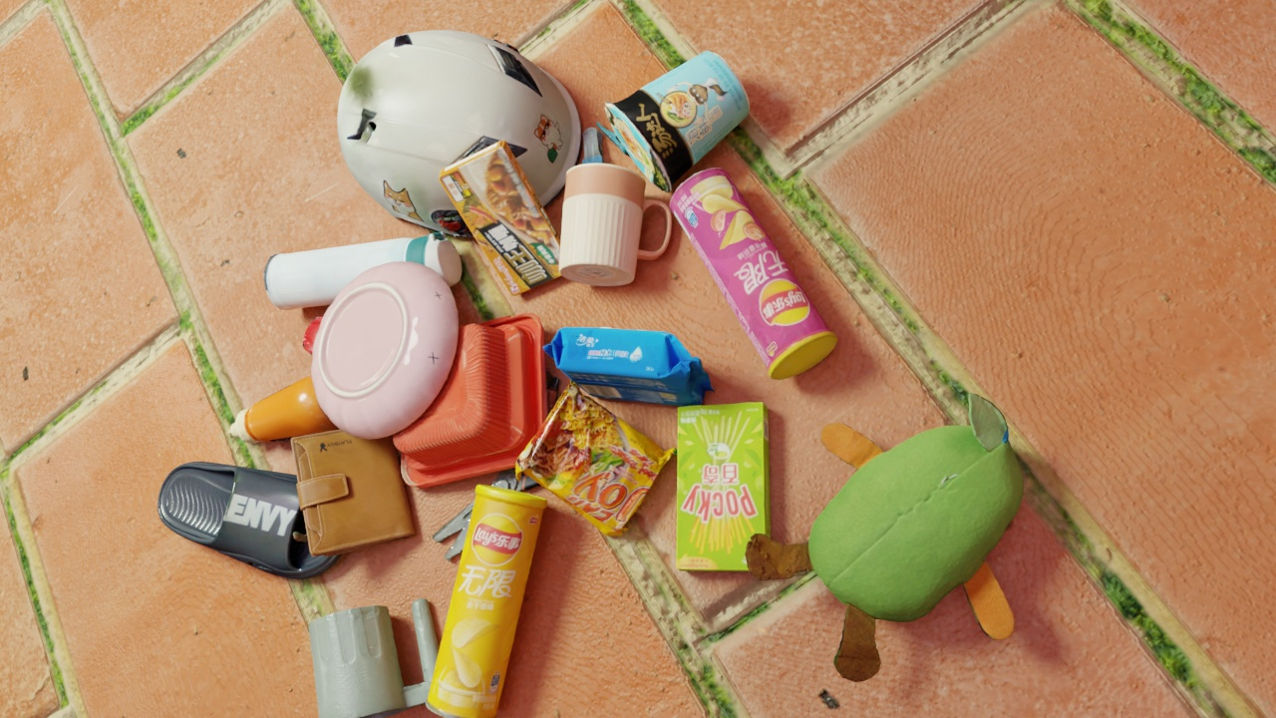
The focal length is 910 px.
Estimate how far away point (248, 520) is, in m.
0.957
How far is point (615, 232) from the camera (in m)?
0.904
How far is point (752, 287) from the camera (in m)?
0.849
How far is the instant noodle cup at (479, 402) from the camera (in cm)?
94.3
